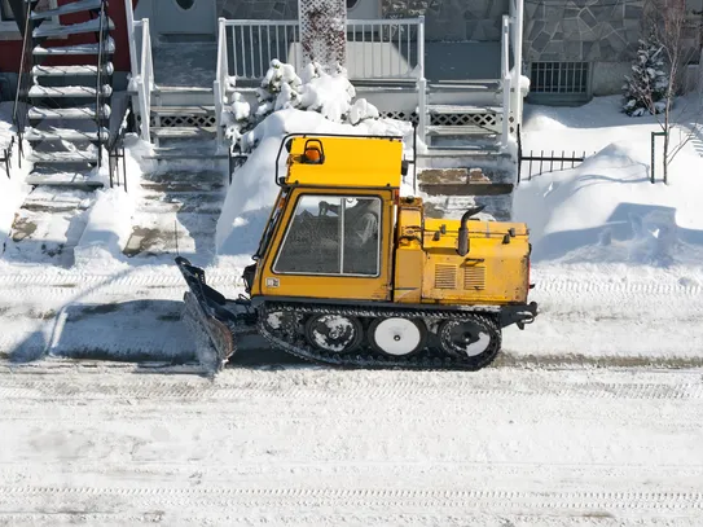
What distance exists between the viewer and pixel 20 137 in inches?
660

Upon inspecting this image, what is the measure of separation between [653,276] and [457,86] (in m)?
5.04

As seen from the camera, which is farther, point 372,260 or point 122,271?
point 122,271

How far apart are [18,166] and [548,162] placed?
7.05 meters

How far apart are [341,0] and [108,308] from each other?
240 inches

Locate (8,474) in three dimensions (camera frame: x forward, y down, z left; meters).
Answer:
(10.74, 1.76, 2.87)

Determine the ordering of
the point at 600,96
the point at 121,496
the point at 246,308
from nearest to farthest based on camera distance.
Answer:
1. the point at 121,496
2. the point at 246,308
3. the point at 600,96

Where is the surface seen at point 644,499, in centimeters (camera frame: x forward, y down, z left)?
(1035, 189, -235)

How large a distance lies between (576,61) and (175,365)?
9.67 m

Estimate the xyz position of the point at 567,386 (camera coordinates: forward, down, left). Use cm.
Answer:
(1201, 115, -201)

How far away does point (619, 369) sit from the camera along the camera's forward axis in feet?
40.4

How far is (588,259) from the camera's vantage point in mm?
14278

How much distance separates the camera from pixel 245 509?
1027 centimetres

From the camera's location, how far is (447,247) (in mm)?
11835

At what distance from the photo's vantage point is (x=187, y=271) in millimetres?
12855

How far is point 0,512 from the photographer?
10276mm

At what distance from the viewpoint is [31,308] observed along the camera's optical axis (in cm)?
1364

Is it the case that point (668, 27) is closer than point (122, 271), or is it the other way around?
point (122, 271)

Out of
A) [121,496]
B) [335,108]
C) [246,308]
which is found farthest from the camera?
[335,108]

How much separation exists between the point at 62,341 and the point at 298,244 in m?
2.85

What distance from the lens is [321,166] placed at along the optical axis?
38.8 feet

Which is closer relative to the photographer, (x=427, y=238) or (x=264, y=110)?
(x=427, y=238)

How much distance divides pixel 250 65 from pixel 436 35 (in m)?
2.92
